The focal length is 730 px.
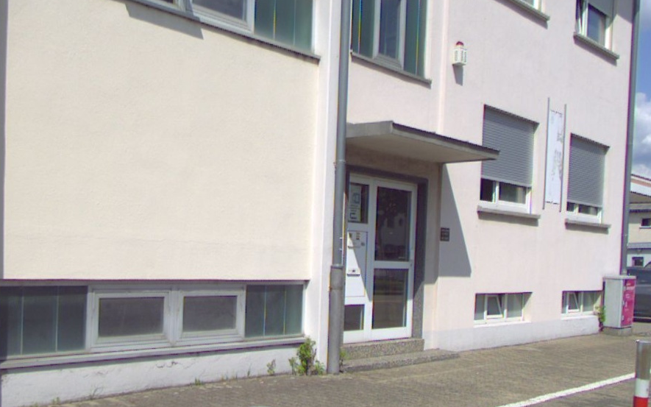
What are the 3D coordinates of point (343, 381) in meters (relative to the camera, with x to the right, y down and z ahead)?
(0.19, 1.79, 7.70)

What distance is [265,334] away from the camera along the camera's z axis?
783 centimetres

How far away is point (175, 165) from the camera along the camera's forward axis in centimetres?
683

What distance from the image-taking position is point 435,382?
807cm

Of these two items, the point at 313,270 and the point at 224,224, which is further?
the point at 313,270

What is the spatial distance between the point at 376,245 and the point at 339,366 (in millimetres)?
1934

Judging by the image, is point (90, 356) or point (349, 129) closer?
point (90, 356)

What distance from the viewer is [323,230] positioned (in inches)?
331

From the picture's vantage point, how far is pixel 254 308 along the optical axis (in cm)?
774

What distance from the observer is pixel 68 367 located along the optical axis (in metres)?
5.81

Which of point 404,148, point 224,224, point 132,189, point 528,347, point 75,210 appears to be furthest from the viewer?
point 528,347

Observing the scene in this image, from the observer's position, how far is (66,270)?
584 cm

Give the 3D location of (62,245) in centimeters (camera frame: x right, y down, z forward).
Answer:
(-217, 32, 582)

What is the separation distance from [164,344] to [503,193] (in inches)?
289

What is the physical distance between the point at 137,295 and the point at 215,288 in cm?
100

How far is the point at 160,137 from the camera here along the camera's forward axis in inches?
264

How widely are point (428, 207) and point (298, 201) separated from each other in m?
2.72

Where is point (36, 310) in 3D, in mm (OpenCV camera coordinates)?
(-2351, 833, 5641)

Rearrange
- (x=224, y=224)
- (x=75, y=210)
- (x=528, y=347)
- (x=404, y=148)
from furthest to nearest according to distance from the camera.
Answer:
(x=528, y=347)
(x=404, y=148)
(x=224, y=224)
(x=75, y=210)

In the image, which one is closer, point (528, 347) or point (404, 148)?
point (404, 148)

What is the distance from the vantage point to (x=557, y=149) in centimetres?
1368

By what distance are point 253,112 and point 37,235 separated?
282cm

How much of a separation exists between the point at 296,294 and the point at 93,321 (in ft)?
9.29
